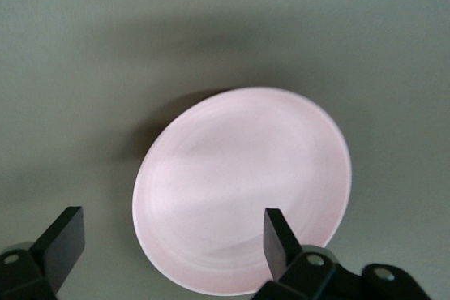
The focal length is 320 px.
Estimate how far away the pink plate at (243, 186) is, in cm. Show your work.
True span: about 19.6 cm
Edge pixels: (144, 251), (336, 125)
Apparent span = sqrt((336 - 144)^2 + (251 - 125)^2) = 230 px
Distance from the camera = focal length * true span / apparent span = 320 * 19.6 / 230 = 27.3 cm
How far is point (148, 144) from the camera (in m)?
0.27
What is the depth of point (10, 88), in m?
0.24
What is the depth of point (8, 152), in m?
0.25
